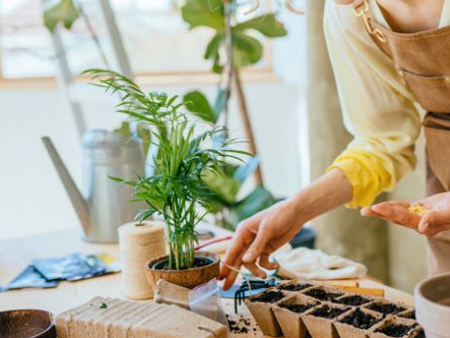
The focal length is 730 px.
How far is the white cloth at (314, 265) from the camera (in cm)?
173.9
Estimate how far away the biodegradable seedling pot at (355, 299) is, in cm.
139.1
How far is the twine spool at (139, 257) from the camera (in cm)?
161.9
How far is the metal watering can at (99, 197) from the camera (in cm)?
208.2
